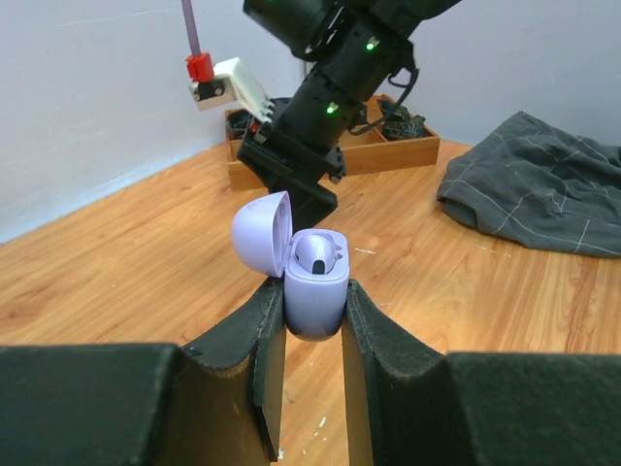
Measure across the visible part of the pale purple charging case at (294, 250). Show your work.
Actual size ≈ 4.7 cm
Opposite edges: (259, 199), (342, 319)
Size in the image = √((342 − 259)² + (319 − 199)²) = 146 px
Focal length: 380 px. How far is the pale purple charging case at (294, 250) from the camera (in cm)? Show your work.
Distance from the camera = focal length × actual size ÷ size in the image = 380 × 4.7 ÷ 146 = 12.2 cm
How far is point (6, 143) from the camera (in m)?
0.502
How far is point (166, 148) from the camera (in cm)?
70.1
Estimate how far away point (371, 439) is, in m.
0.063
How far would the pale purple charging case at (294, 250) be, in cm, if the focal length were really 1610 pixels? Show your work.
Distance from the camera = focal length × actual size ÷ size in the image = 1610 × 4.7 ÷ 146 = 51.8 cm
